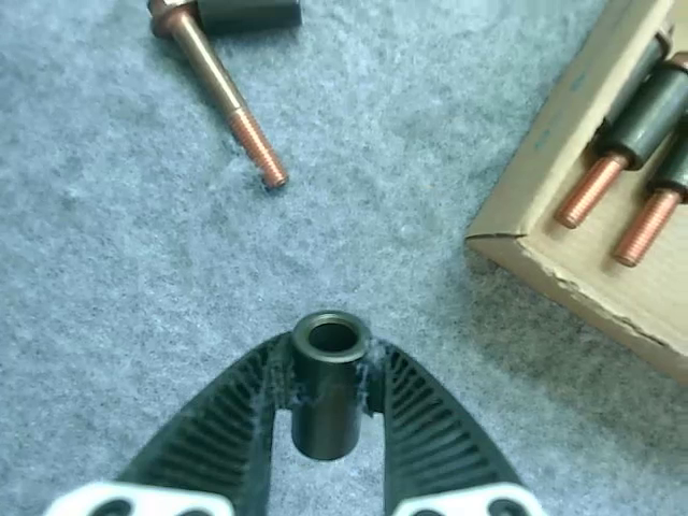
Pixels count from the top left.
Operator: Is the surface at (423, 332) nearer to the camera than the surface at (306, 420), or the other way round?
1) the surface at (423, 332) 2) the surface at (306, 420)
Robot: 2)
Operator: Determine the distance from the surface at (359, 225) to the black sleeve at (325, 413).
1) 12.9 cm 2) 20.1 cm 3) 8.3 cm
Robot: 3)
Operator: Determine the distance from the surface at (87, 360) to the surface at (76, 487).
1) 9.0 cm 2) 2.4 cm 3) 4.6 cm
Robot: 3)
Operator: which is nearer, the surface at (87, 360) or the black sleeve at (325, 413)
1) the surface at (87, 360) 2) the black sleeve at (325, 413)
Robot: 2)
